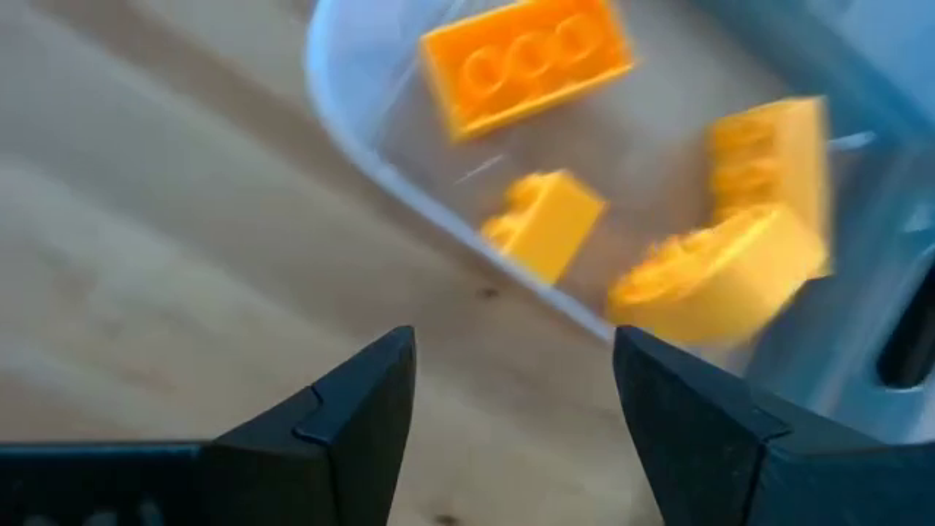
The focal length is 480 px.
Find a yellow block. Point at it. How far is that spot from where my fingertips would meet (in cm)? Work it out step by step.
Where the fingertips would meet: pixel (522, 346), depth ≈ 10.9 cm
Yellow block: pixel (544, 227), depth ≈ 14.7 cm
Ahead = object depth - fingertip depth = 14.7 - 10.9 = 3.8 cm
Right of the fingertips ≈ 1.0 cm
Down from the fingertips ≈ -3.0 cm
Total distance = √(ahead² + right² + down²) = √(3.8² + 1.0² + (-3.0)²) = 4.9 cm
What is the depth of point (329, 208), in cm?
16.7
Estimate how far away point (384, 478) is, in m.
0.082
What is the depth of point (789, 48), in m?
0.195
